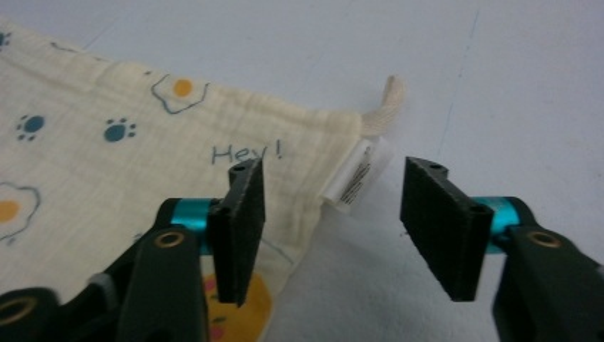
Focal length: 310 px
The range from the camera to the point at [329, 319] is 10.8 cm.
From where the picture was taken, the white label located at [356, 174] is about 13.3 cm away.
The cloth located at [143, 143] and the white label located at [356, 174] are 10.2 cm apart.
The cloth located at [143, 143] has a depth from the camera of 14.8 cm.
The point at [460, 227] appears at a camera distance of 7.1 cm.
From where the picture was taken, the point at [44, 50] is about 18.4 cm away.
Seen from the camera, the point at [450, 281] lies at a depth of 7.5 cm.
